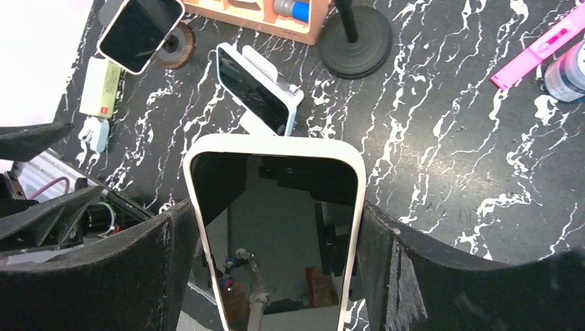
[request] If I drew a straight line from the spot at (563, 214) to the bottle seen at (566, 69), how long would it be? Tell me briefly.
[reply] Just about 0.179 meters.
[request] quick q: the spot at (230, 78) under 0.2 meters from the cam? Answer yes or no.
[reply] No
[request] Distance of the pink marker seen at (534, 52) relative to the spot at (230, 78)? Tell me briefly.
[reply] Around 0.409 meters, point to point.
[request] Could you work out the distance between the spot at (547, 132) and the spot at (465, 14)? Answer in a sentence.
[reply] That's roughly 0.194 meters.
